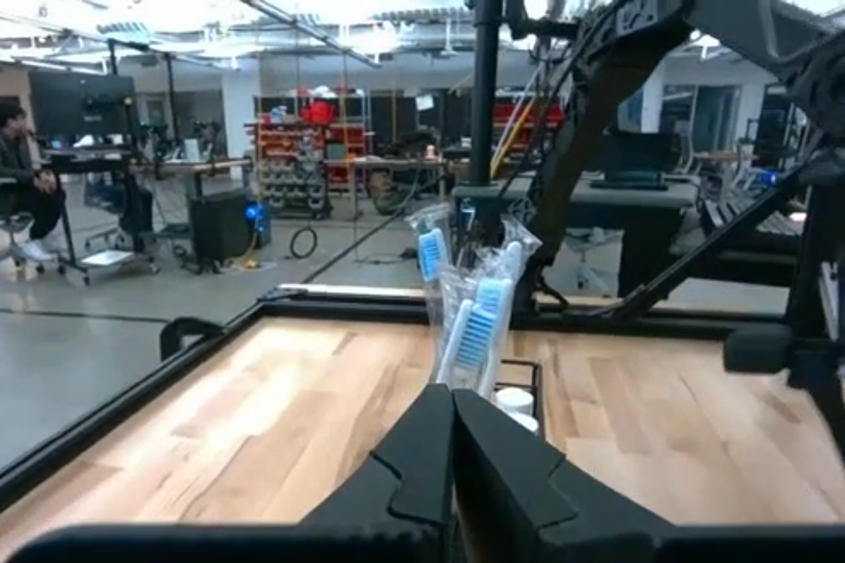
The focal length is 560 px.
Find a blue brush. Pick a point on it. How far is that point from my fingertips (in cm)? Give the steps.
Where the fingertips would meet: at (451, 409), depth ≈ 11.0 cm
Blue brush: at (431, 240), depth ≈ 36.9 cm
Forward = object depth − fingertip depth = 36.9 − 11.0 = 25.9 cm
Right of the fingertips ≈ 1.1 cm
Down from the fingertips ≈ -6.7 cm
Straight-line distance = √(forward² + right² + down²) = √(25.9² + 1.1² + (-6.7)²) = 26.8 cm
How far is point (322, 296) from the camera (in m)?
0.92
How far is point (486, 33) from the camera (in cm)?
111.2
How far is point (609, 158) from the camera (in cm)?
120.6
